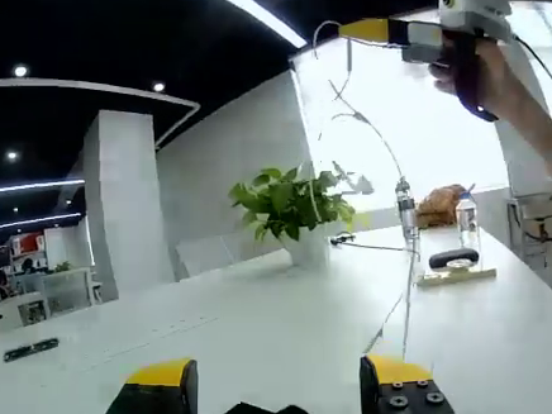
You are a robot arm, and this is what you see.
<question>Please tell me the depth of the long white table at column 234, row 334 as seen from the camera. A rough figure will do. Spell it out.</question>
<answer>thirty-five centimetres</answer>
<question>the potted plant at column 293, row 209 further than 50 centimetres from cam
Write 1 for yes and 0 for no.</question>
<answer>1</answer>
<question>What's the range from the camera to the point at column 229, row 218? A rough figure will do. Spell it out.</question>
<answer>three hundred thirteen centimetres</answer>
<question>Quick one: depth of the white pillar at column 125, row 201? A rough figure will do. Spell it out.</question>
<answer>two hundred fifty-eight centimetres</answer>
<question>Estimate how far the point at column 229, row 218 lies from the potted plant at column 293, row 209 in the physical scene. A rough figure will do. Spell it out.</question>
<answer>two hundred thirty-six centimetres</answer>
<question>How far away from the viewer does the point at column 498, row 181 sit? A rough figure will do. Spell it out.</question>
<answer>one hundred sixty-four centimetres</answer>
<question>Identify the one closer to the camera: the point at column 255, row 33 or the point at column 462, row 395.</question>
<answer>the point at column 462, row 395</answer>
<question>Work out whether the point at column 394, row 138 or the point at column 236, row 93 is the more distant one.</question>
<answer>the point at column 236, row 93</answer>
